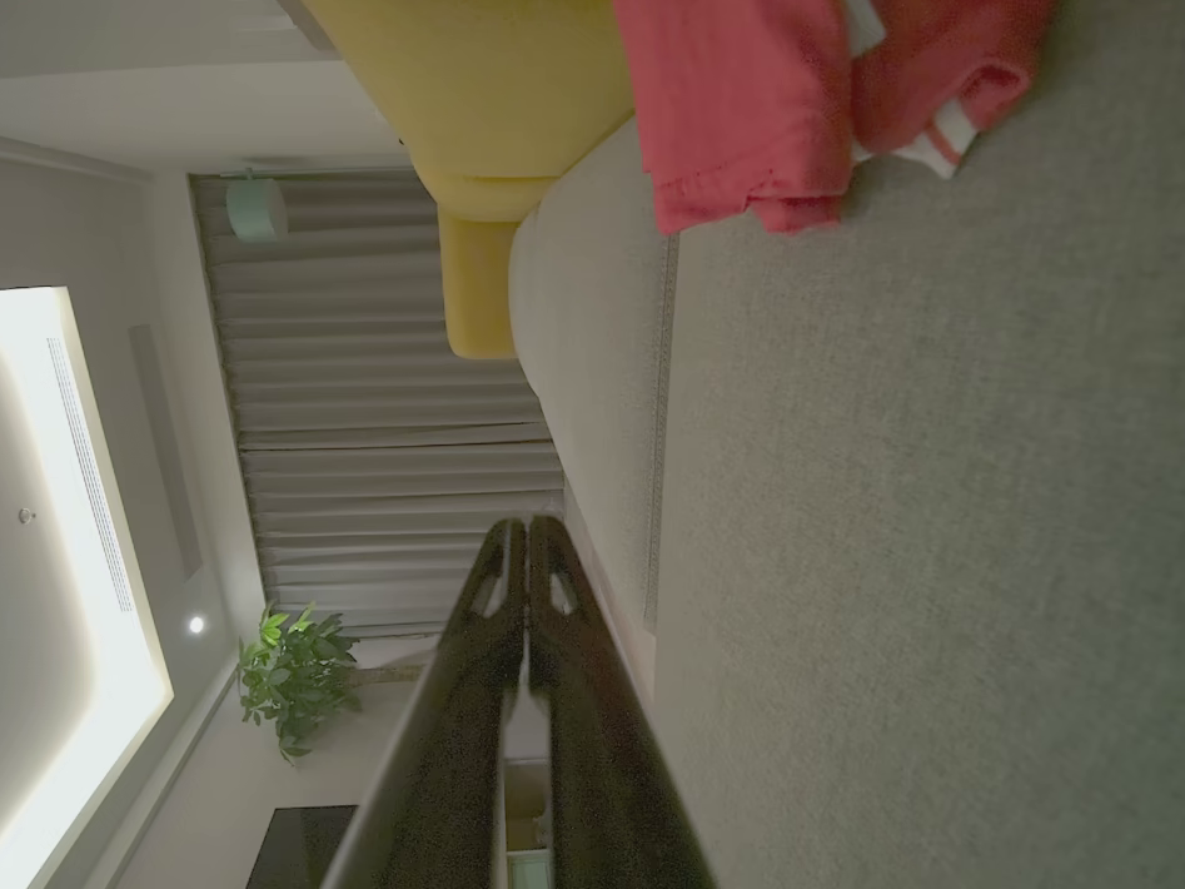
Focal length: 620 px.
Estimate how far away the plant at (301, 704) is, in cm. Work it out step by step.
Real size ≈ 71.1 cm
Edges: (294, 622), (306, 754)
Apparent size = sqrt((306 - 294)^2 + (754 - 622)^2) = 133 px
Depth = focal length * real size / apparent size = 620 * 71.1 / 133 = 331.4 cm
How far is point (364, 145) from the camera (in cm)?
260.8
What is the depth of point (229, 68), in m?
1.536
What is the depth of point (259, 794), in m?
3.017
